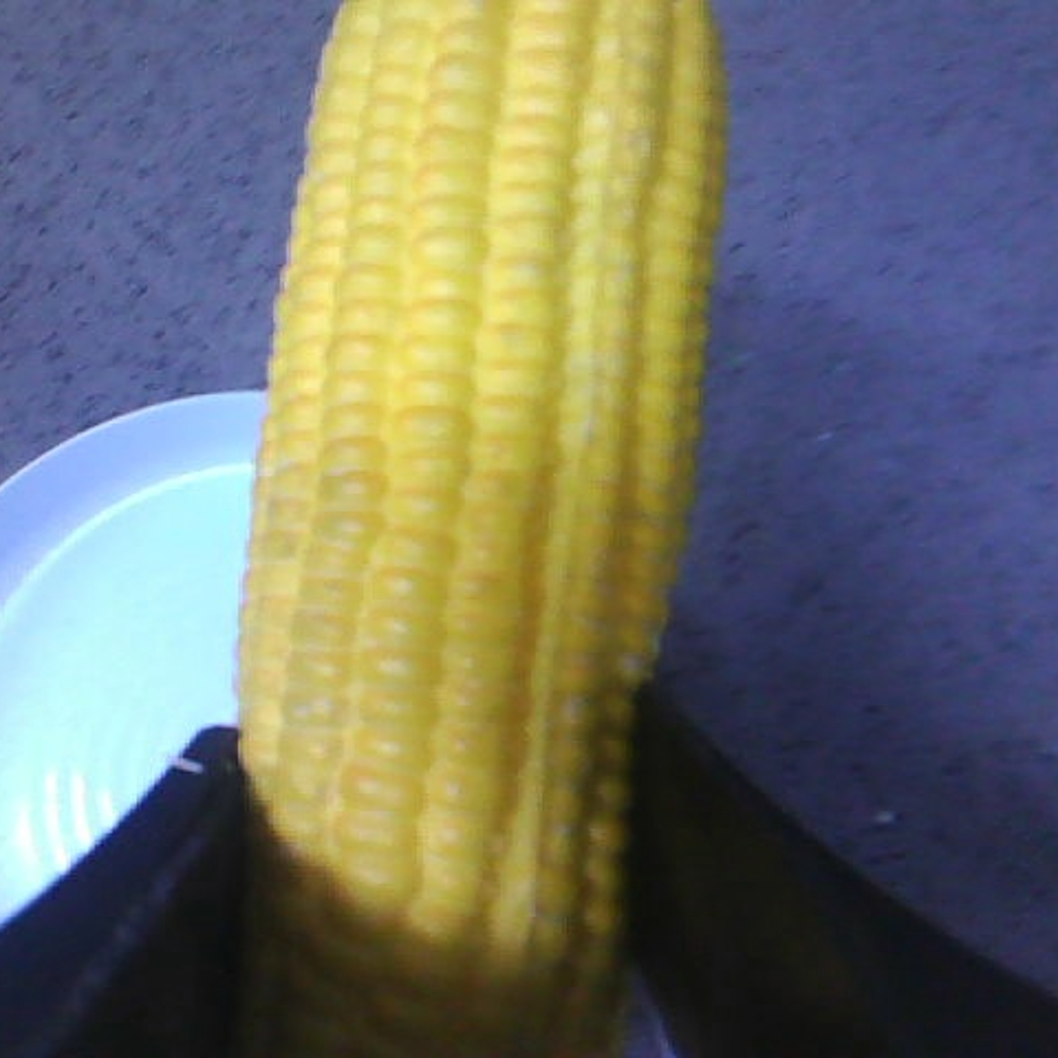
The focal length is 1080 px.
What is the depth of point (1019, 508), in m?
0.26
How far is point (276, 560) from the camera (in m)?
0.10
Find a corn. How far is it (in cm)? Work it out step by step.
Location: (486, 486)
Edges: (255, 505), (682, 550)
Size in the image = sqrt((682 - 255)**2 + (550 - 505)**2) = 429 px
Real size ~ 4.0 cm
Depth = focal length * real size / size in the image = 1080 * 4.0 / 429 = 10.1 cm
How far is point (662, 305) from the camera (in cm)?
10.0
